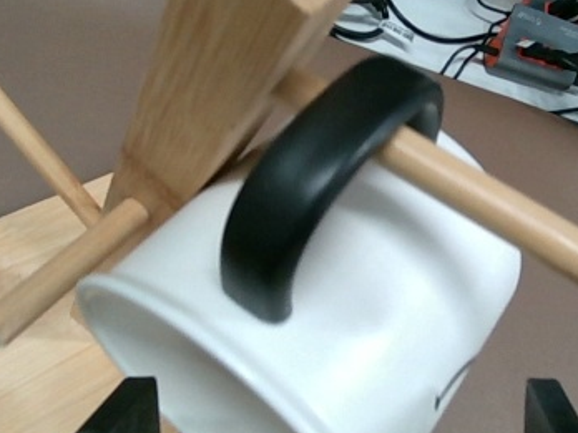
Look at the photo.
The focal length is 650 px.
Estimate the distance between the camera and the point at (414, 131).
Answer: About 13.0 centimetres from the camera.
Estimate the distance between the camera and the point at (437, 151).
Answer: About 12.6 centimetres from the camera.
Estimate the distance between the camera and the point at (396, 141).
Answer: About 12.6 centimetres from the camera.
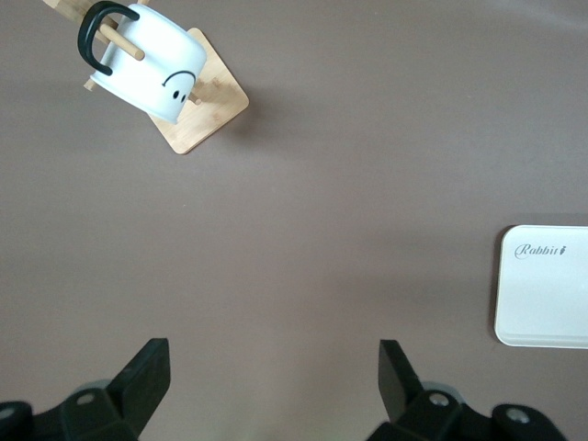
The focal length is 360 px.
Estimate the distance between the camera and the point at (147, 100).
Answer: About 35.8 centimetres from the camera.
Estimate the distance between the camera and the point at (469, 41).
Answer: About 59.9 centimetres from the camera.
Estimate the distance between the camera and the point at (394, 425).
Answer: About 8.7 centimetres from the camera.
